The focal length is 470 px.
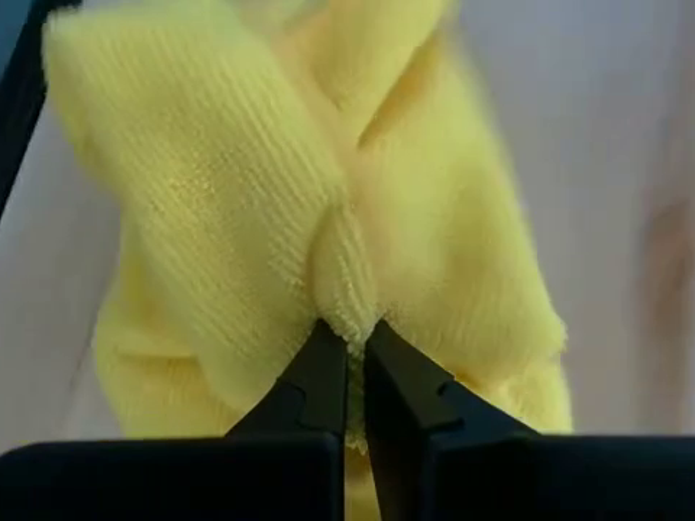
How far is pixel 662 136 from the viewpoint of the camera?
0.156 meters

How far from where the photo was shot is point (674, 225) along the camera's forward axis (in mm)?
148

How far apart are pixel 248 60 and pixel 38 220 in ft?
0.387

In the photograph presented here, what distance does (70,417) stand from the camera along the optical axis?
147mm

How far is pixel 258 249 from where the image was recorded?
0.103m

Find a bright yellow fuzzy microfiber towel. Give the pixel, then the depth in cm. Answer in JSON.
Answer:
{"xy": [306, 217], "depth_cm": 9.9}

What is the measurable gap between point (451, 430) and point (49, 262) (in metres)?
0.159

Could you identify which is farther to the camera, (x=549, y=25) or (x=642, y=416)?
(x=549, y=25)

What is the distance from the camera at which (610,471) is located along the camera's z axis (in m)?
0.036

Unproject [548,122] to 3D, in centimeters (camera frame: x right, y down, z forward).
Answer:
(6.6, -4.6, 16.1)

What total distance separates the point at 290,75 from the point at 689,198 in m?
0.127

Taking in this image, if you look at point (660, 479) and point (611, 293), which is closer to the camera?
point (660, 479)

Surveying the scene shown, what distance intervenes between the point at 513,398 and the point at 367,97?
0.084 meters

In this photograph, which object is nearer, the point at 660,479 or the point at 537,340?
the point at 660,479

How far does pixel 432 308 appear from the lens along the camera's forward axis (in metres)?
0.113

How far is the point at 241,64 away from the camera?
0.331ft

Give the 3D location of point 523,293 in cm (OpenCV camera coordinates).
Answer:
(4.2, 0.8, 11.6)

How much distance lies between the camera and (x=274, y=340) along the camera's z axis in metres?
0.106
